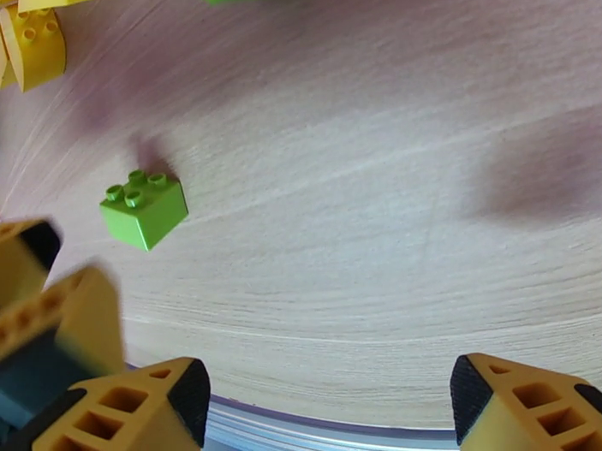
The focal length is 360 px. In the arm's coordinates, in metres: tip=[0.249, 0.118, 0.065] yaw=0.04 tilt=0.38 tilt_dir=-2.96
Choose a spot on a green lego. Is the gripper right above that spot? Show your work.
Green lego: at (143, 209)
Where the gripper would land: (387, 255)
Gap right in the image ≈ -0.097 m
Gap up in the image ≈ 0.015 m
Image right, in the arm's axes = (cos(yaw), sin(yaw)) = (cos(0.04), sin(0.04)) = (0.999, 0.040)
Image up, in the arm's axes = (-sin(yaw), cos(yaw)) = (-0.040, 0.999)
Move = gap right × image right + gap up × image up = -0.097 × (0.999, 0.040) + 0.015 × (-0.040, 0.999) = (-0.098, 0.011) m
Goal = tip + move = (0.249, 0.118) + (-0.098, 0.011) = (0.151, 0.129) m
Length of the move = √((-0.098)² + 0.011²) = 0.099 m
Lined up (within 0.02 m)? 0.099 ≥ 0.02, so no
